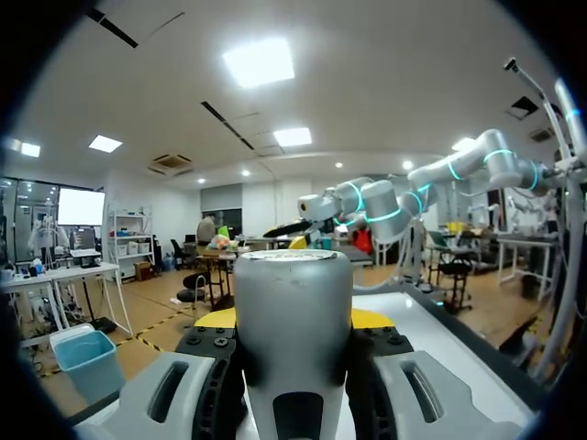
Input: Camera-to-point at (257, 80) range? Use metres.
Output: 1.55
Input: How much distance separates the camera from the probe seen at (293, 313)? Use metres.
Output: 0.06
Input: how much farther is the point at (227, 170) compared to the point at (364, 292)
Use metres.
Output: 3.66
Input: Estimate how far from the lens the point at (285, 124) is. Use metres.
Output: 2.70
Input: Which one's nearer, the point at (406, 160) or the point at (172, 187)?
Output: point at (406, 160)
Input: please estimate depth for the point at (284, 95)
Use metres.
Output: 1.97
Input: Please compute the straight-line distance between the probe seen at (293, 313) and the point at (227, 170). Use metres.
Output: 4.80
